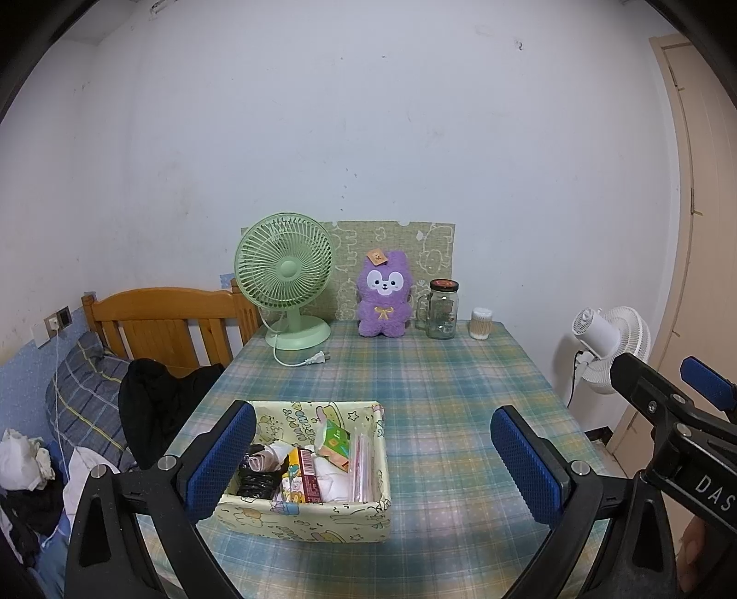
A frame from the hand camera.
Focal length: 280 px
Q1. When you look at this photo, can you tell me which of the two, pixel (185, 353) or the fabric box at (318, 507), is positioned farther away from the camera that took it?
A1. Pixel (185, 353).

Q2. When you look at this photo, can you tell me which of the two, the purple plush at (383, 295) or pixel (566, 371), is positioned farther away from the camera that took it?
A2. Pixel (566, 371).

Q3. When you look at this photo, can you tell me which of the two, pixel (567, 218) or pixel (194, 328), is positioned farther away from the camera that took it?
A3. Pixel (194, 328).

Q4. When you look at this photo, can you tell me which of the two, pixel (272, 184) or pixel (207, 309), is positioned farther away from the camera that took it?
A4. Pixel (207, 309).

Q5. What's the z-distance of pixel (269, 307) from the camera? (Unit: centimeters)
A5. 59.1 centimetres.

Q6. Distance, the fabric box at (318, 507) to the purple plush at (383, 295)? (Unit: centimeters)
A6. 53.9 centimetres.

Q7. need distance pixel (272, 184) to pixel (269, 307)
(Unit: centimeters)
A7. 34.7 centimetres.

